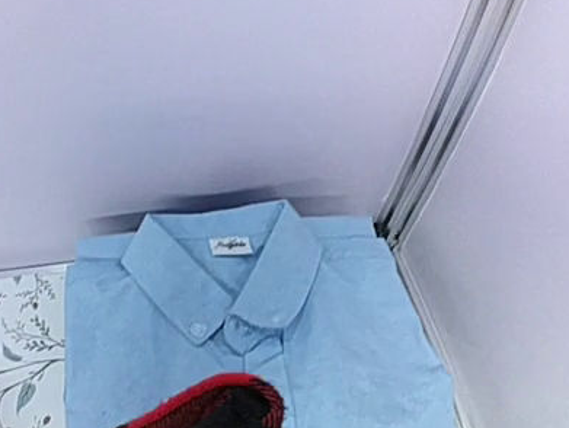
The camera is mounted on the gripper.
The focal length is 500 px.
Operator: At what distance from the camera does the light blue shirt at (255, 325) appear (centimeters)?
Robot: 34
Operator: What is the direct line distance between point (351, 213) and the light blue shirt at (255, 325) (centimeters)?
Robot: 26
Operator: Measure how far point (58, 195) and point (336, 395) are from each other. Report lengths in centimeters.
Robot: 29
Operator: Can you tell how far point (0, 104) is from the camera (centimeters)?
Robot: 32
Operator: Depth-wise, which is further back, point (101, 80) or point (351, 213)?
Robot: point (351, 213)
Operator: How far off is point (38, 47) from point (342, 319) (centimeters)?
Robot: 29
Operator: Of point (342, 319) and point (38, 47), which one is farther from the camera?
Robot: point (342, 319)
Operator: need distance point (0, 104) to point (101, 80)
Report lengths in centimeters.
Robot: 8
